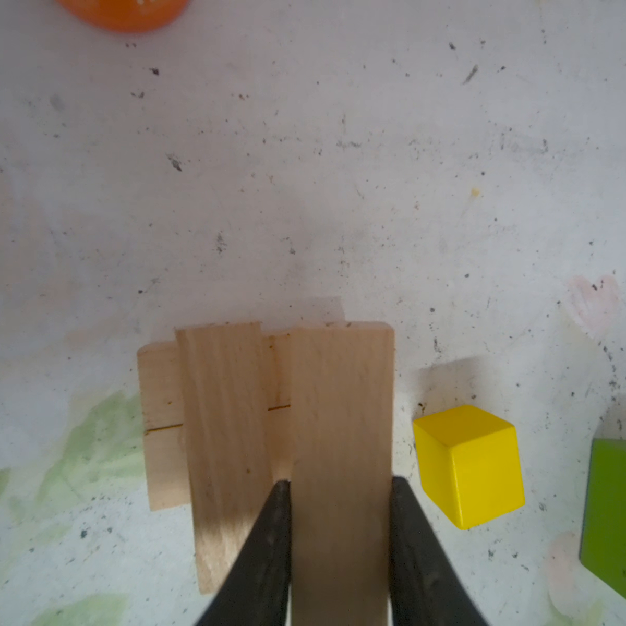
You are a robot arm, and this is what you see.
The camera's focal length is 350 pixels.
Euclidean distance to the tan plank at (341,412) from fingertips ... 3 centimeters
